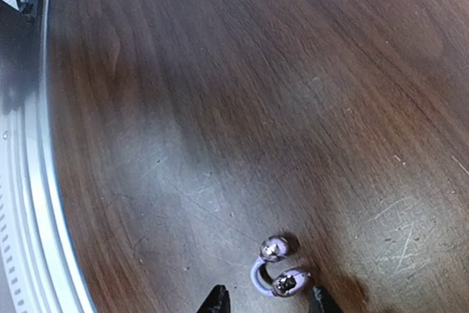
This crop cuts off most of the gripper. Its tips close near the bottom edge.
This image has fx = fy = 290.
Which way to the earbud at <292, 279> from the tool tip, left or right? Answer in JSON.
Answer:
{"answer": "right"}
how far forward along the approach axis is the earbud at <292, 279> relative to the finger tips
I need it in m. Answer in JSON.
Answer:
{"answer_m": 0.026}
